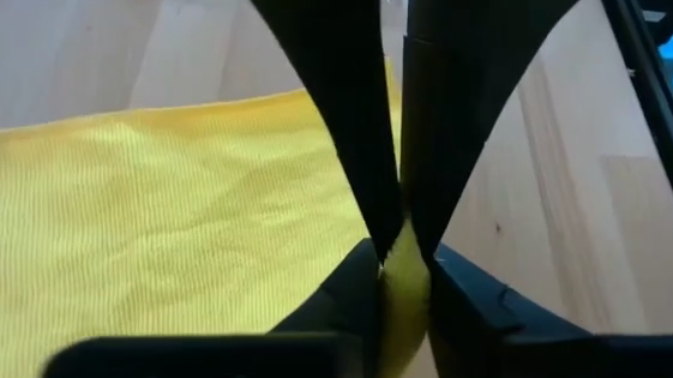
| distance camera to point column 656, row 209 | 0.22m |
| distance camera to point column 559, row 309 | 0.19m |
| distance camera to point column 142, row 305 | 0.18m |
